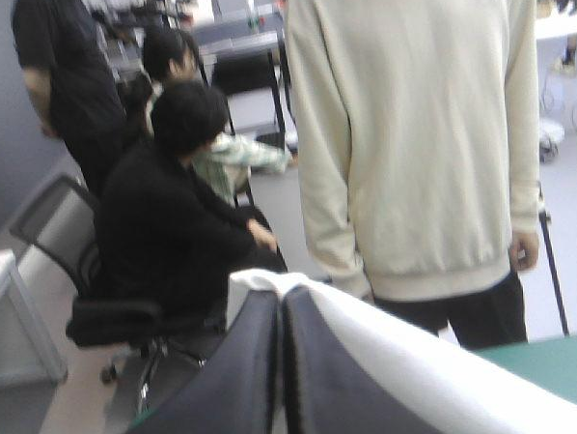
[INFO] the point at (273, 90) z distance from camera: 2.33 m
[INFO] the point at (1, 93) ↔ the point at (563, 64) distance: 3.71 m
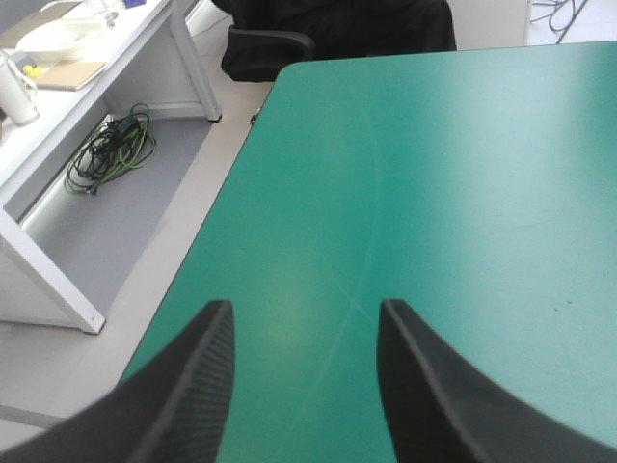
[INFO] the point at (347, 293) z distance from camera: 0.42 m
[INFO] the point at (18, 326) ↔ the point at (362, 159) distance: 1.40 m
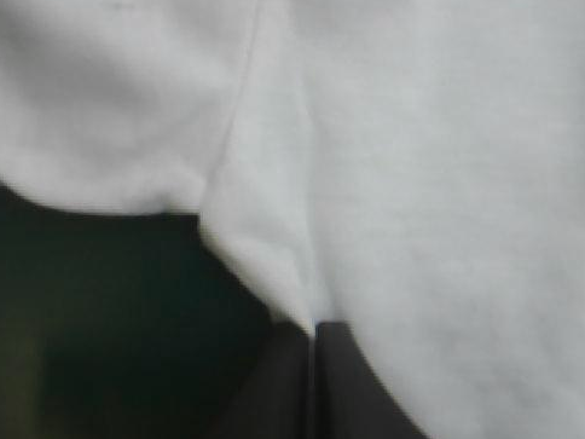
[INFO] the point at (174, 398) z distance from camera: 0.12 m
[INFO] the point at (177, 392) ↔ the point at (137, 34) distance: 0.07 m
